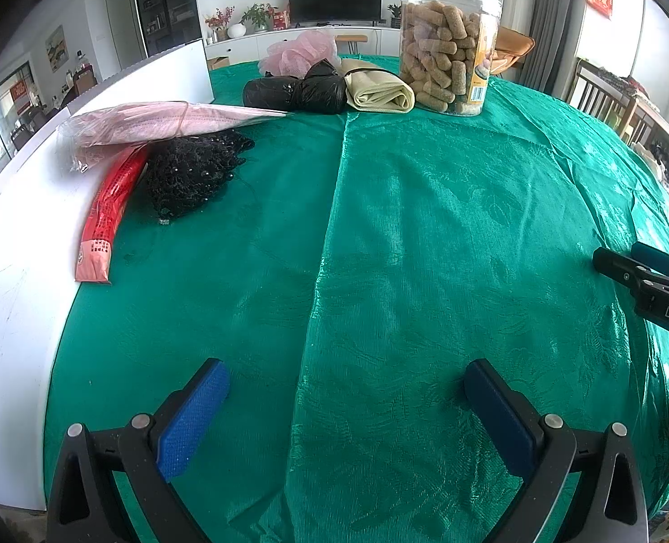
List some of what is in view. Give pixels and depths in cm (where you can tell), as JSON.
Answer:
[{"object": "white board", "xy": [21, 260]}, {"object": "green cloth", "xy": [409, 251], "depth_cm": 13.9}]

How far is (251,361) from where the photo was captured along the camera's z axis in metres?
0.110

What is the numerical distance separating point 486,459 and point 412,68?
326mm

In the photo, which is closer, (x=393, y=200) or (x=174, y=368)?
(x=174, y=368)

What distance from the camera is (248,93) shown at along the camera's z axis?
0.232 metres

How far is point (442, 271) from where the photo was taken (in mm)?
131

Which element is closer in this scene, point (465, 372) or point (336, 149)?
point (465, 372)

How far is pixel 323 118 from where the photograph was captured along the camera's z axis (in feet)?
0.757

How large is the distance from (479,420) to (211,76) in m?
0.611

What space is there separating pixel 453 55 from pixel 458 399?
29.2cm

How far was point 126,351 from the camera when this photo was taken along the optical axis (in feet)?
0.363

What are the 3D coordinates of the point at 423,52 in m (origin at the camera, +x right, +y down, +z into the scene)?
(0.086, -0.223, 0.204)

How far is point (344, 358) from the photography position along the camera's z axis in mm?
109

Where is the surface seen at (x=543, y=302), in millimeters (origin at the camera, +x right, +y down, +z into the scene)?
(112, 16, 118)

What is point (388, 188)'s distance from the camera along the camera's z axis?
0.551 feet

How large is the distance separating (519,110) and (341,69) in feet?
0.847

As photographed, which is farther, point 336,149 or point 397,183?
point 336,149

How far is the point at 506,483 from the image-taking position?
7.1 cm
